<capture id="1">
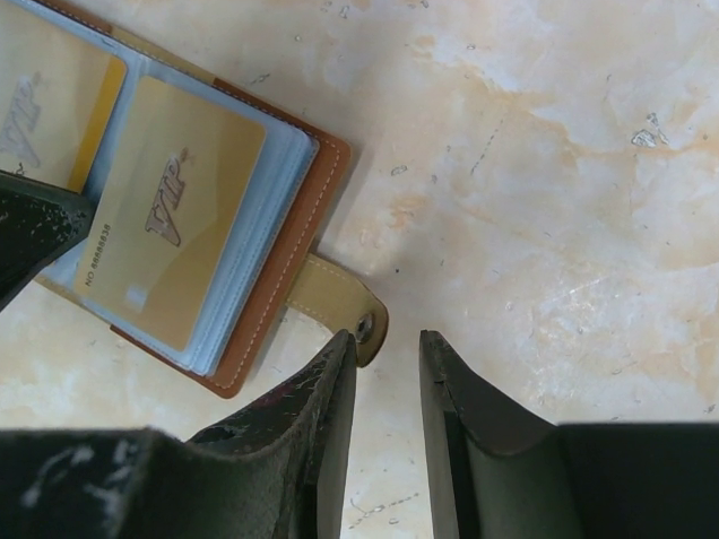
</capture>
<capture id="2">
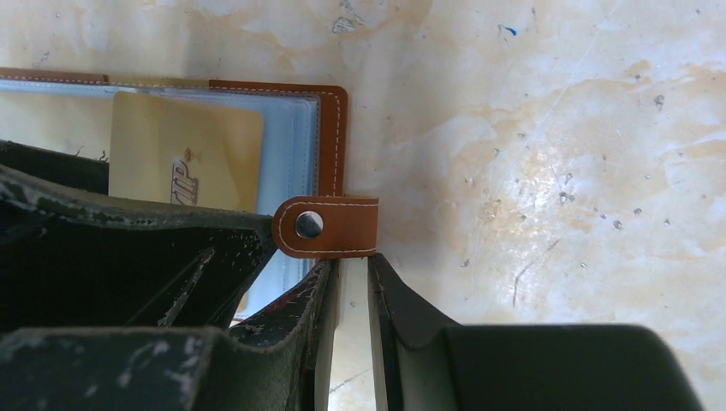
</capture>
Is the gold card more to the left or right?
Left.
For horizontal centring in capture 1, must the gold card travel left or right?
Right.
